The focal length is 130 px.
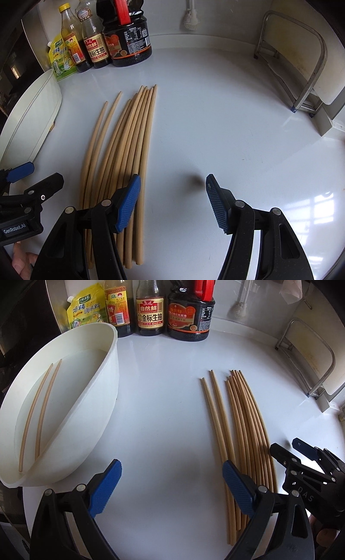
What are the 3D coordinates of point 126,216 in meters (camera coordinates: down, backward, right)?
(0.047, -0.077, -0.032)

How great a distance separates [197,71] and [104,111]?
0.586ft

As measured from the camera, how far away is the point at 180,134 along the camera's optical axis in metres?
0.155

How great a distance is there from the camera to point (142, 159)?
0.139 metres

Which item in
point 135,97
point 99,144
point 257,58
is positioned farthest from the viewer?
point 257,58

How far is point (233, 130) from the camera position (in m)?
0.153

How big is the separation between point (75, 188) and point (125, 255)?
100mm

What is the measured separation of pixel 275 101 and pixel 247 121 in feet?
0.332

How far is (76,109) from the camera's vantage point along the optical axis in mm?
196

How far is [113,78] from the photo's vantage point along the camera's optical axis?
0.228 metres

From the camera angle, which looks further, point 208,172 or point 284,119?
point 284,119

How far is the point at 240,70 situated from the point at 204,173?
9.33 inches

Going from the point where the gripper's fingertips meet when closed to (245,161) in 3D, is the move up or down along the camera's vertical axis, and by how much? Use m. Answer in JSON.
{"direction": "up", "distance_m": 0.020}

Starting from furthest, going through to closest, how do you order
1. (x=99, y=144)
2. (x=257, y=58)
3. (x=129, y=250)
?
(x=257, y=58) > (x=99, y=144) > (x=129, y=250)

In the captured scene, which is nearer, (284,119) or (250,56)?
(284,119)

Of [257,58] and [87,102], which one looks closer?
[87,102]

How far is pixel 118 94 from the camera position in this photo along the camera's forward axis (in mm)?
201

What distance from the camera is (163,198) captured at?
12.3 centimetres

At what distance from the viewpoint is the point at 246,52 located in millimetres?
261

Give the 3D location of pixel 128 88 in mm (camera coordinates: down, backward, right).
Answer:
(-102, -205, -79)

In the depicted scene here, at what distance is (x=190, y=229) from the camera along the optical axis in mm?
106

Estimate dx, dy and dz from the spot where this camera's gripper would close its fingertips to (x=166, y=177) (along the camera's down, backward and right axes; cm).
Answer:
(-0.6, -0.3, -0.8)

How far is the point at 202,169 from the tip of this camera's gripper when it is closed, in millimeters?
32

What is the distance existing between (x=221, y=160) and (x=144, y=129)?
9.6cm

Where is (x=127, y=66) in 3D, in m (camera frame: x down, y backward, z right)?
(-0.184, -0.247, -0.104)

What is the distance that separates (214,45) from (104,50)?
286mm

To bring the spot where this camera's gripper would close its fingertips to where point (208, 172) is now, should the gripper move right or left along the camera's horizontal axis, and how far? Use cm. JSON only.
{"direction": "right", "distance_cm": 3.5}
